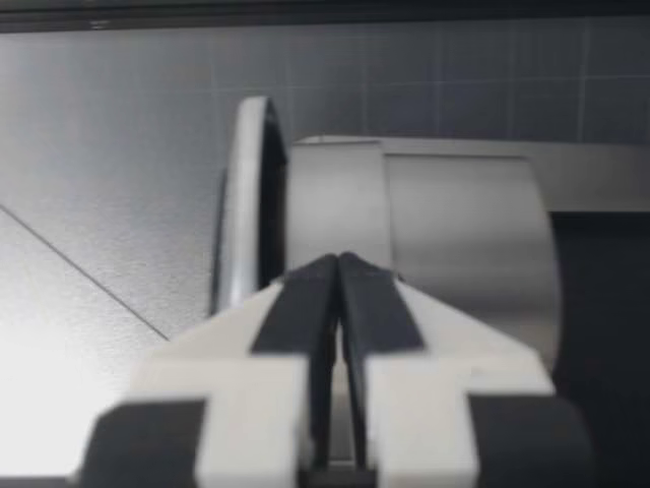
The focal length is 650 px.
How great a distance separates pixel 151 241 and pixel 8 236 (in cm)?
9.8

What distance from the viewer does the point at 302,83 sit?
420mm

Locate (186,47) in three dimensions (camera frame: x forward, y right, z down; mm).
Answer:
(413, -101, -124)

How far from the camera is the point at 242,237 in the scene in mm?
175

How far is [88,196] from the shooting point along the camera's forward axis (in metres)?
0.44

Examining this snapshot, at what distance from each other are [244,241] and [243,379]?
4.46 inches

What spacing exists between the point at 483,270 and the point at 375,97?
0.25m

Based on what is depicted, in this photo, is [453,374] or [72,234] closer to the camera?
[453,374]

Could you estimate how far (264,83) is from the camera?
420 mm

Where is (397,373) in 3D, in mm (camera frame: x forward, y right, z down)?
(65, 5, 13)

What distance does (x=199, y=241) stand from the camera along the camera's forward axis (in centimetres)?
45.2

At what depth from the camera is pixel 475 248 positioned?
0.20 m

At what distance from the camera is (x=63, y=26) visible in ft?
1.34

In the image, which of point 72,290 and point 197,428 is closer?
point 197,428

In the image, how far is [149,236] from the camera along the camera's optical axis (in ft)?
1.48

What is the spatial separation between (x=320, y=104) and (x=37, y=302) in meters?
0.24
